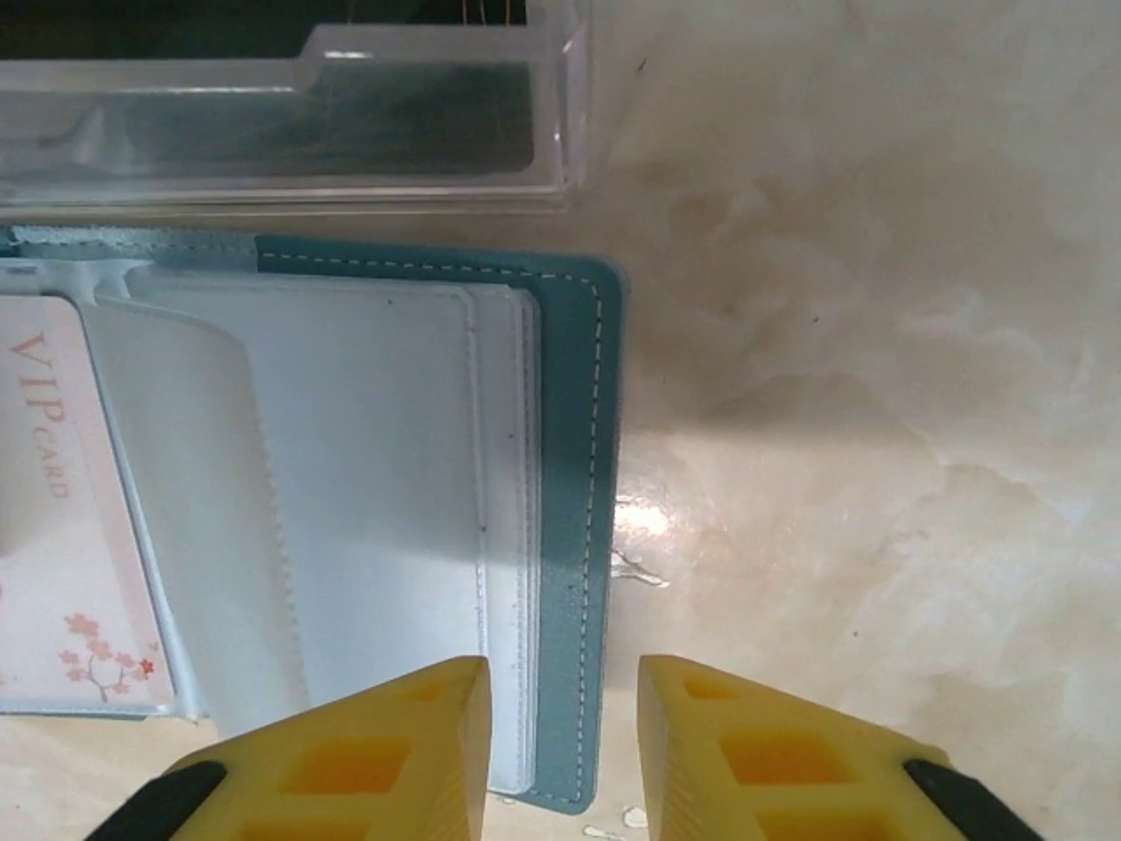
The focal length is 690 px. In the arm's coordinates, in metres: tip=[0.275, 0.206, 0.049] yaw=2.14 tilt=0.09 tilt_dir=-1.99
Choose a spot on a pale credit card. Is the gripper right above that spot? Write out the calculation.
Pale credit card: at (79, 631)
Going straight down, the gripper lands at: (569, 599)
Gap right in the picture ~ -0.096 m
Gap up in the picture ~ -0.018 m
Picture right, in the arm's axes = (cos(yaw), sin(yaw)) = (cos(2.14), sin(2.14)) = (-0.539, 0.842)
Picture up, in the arm's axes = (-sin(yaw), cos(yaw)) = (-0.842, -0.539)
Move = gap right * picture right + gap up * picture up = -0.096 * (-0.539, 0.842) + (-0.018) * (-0.842, -0.539) = (0.067, -0.071) m
New position = tip + move = (0.275, 0.206) + (0.067, -0.071) = (0.342, 0.135) m
Length of the move = sqrt(0.067**2 + (-0.071)**2) = 0.098 m
Lined up (within 0.02 m)? 0.098 >= 0.02, so no
